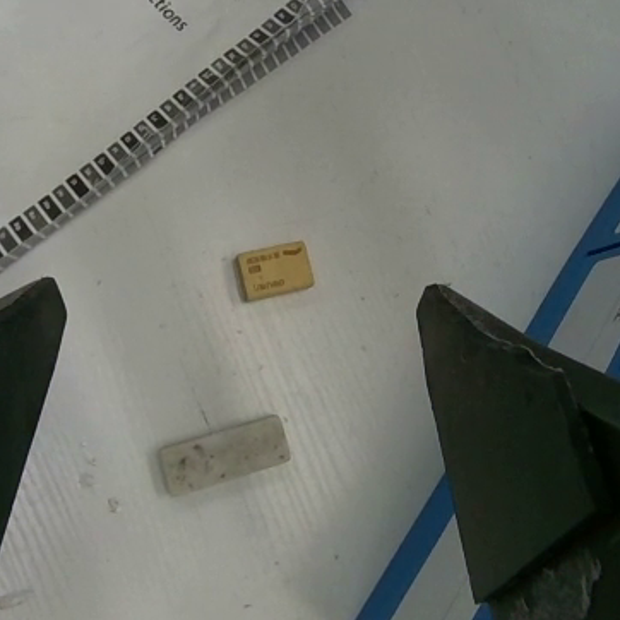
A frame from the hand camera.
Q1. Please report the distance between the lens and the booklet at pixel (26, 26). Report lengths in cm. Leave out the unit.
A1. 32.3

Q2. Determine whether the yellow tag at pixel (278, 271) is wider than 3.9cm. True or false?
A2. False

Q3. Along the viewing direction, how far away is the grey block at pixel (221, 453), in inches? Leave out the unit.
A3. 11.3

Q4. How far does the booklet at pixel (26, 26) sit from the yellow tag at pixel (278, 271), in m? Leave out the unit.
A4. 0.169

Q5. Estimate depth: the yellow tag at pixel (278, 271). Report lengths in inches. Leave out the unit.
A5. 12.2

